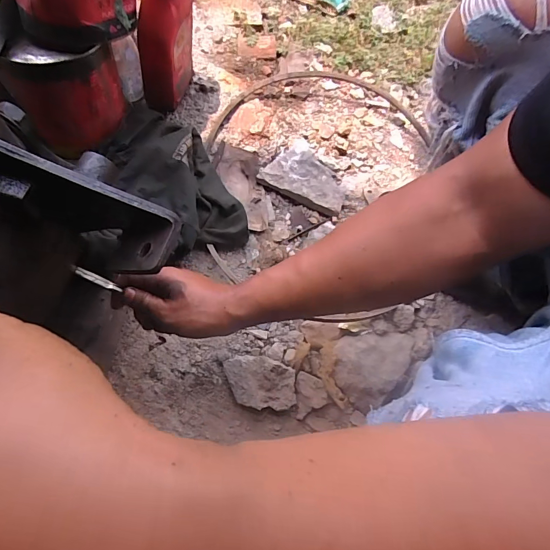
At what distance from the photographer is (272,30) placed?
2.730 ft

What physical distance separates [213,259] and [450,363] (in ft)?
1.351

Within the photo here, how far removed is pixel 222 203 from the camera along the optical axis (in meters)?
0.589

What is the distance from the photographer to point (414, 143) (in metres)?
0.748

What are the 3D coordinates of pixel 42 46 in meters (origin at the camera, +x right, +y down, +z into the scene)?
(-0.304, -0.297, 0.459)

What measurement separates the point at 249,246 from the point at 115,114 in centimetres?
28.7

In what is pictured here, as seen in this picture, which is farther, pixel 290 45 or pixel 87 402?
pixel 290 45

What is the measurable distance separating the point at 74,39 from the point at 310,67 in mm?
493

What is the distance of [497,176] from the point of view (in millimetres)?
272

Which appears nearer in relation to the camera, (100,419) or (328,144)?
(100,419)

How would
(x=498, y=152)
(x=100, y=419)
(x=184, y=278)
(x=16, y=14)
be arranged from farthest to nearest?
(x=16, y=14), (x=184, y=278), (x=498, y=152), (x=100, y=419)

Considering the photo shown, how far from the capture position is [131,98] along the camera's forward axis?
661 millimetres

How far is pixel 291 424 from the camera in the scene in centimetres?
53.8

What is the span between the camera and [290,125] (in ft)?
2.368

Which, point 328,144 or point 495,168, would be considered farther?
point 328,144

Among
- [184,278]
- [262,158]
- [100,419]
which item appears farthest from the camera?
[262,158]

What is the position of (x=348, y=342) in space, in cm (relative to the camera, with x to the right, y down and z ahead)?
(10.2, 9.6, 57.2)

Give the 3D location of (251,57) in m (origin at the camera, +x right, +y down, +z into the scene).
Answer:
(-0.051, -0.446, 0.763)

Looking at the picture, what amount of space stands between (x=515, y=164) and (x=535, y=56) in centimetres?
8.4

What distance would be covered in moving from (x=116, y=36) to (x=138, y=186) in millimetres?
197

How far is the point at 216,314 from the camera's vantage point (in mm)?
361

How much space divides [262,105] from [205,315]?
49.9 cm

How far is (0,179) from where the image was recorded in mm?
288
